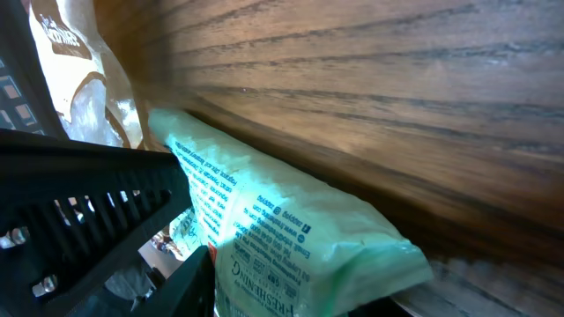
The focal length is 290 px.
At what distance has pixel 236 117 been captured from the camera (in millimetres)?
103

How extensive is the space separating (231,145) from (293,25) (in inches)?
1.79

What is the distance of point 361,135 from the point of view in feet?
0.22

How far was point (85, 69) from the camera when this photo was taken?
187 millimetres

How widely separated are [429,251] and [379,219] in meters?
0.01

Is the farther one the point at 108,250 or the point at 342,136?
the point at 108,250

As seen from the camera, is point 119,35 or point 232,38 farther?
point 119,35

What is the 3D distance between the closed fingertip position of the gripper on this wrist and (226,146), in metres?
0.04

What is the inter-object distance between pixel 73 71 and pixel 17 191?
0.15 m

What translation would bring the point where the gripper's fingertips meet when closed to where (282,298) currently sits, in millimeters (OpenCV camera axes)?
(1, -1, -27)

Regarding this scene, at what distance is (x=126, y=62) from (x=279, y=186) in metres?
0.14

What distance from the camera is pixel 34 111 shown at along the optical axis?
37.5cm

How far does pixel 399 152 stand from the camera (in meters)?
0.06

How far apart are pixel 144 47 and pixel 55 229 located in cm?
8.8

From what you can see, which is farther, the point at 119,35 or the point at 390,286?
the point at 119,35

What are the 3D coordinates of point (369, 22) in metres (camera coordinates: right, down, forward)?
(0.017, -0.026, 0.055)

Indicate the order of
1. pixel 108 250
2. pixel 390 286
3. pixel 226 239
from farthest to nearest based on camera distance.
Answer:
pixel 108 250 → pixel 226 239 → pixel 390 286

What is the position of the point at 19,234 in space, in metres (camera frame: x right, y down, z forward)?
(-0.081, 0.024, 0.088)

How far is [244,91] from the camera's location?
0.09 metres

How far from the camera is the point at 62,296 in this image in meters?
0.09

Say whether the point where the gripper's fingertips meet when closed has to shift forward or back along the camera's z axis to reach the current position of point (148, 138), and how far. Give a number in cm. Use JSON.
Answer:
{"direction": "forward", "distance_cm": 8.9}

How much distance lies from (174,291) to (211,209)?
1.14 inches

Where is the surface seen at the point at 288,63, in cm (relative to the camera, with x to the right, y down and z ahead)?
(0.2, -2.4, 7.4)

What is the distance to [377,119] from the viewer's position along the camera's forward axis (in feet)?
0.20

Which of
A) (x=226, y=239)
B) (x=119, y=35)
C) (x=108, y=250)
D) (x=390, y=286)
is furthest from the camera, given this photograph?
(x=119, y=35)

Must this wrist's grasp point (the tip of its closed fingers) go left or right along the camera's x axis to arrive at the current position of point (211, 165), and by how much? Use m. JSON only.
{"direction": "left", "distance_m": 0.022}

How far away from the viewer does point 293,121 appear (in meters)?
0.08
